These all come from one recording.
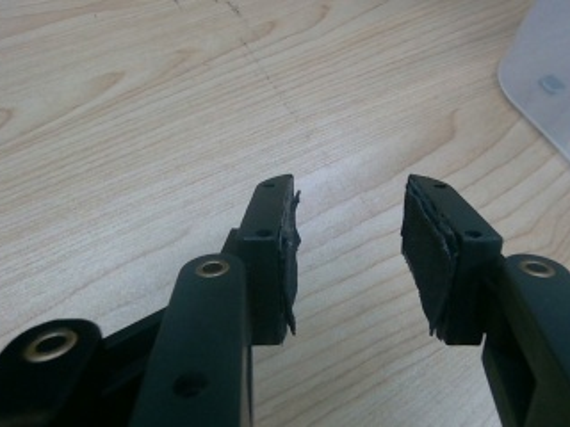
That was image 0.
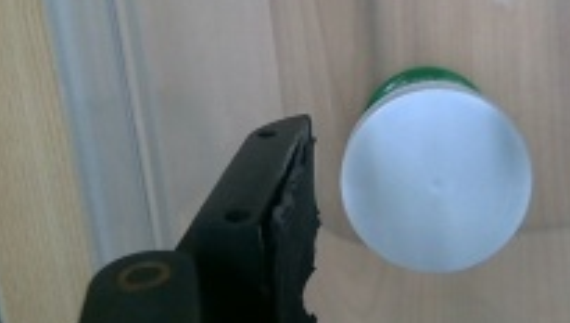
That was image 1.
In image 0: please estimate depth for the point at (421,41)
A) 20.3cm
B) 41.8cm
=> A) 20.3cm
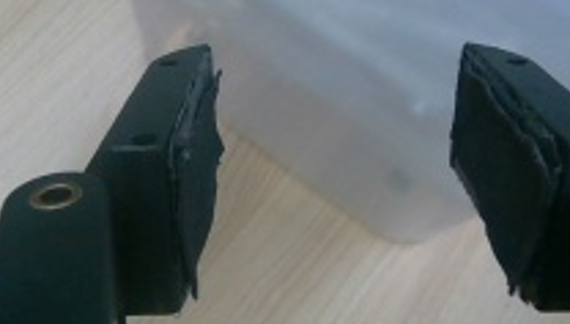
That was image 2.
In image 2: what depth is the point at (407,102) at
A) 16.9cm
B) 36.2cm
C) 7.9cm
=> A) 16.9cm
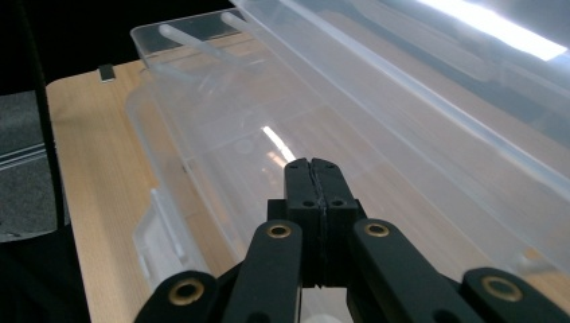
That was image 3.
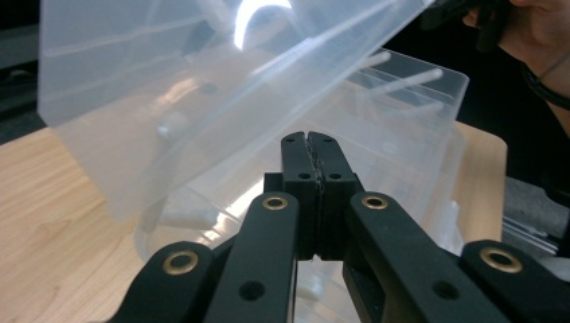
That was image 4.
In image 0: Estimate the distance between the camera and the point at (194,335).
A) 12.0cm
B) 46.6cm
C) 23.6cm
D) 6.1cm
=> D) 6.1cm
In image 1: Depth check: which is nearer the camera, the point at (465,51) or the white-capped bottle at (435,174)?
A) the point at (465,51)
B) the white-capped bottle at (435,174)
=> B) the white-capped bottle at (435,174)
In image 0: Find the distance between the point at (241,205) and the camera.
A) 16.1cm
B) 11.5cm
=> A) 16.1cm
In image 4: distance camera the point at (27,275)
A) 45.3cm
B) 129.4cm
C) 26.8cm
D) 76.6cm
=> C) 26.8cm
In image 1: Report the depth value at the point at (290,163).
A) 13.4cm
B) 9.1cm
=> B) 9.1cm
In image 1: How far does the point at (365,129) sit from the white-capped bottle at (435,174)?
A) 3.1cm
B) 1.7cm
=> B) 1.7cm
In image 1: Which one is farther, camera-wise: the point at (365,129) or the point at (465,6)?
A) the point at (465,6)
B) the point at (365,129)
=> A) the point at (465,6)
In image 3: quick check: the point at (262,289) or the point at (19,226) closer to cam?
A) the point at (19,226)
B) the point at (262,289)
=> B) the point at (262,289)
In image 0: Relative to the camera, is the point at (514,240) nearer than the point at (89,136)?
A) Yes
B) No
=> A) Yes
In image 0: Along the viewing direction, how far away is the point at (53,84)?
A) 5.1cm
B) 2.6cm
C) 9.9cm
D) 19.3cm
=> D) 19.3cm
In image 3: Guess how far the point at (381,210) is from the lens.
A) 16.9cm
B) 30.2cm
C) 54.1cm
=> B) 30.2cm
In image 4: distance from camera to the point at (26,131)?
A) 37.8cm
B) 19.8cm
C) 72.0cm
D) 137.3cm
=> D) 137.3cm
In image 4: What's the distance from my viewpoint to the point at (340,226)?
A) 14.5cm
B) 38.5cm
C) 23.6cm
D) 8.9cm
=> D) 8.9cm
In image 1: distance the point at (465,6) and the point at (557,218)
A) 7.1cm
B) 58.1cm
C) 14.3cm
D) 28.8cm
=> A) 7.1cm
